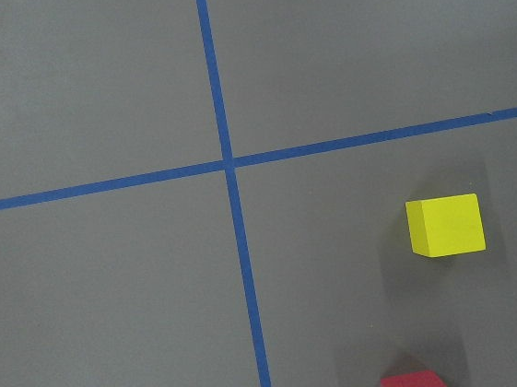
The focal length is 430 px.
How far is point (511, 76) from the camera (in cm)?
43.2
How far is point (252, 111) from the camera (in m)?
0.43
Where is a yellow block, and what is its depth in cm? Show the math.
Location: (444, 225)
Edges: (410, 231), (480, 221)
Size in the image = √((480 - 410)² + (231 - 221)²) = 71 px
Real size ≈ 6.2 cm
Distance from the camera = focal length · real size / size in the image = 430 · 6.2 / 71 = 37.5 cm
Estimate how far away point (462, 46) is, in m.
0.43
